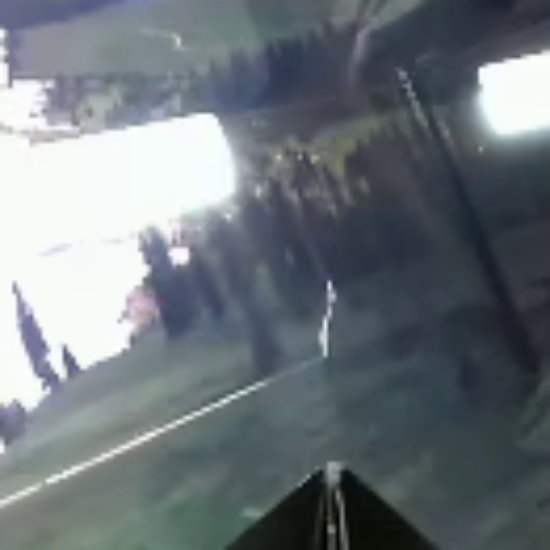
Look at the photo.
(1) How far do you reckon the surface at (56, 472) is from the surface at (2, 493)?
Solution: Around 2.7 cm
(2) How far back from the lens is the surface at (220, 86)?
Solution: Around 59.7 cm
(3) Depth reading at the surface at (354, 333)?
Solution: Around 57.6 cm
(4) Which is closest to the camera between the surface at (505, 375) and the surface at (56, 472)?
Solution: The surface at (56, 472)
